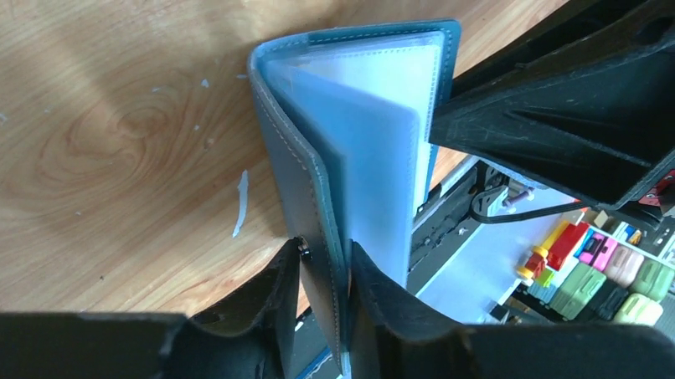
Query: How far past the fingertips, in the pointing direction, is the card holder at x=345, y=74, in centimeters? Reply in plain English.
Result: For the fingertips to be even with the card holder at x=345, y=74, the arm must advance 3.9 cm.
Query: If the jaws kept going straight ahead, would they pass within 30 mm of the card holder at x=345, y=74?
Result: No.
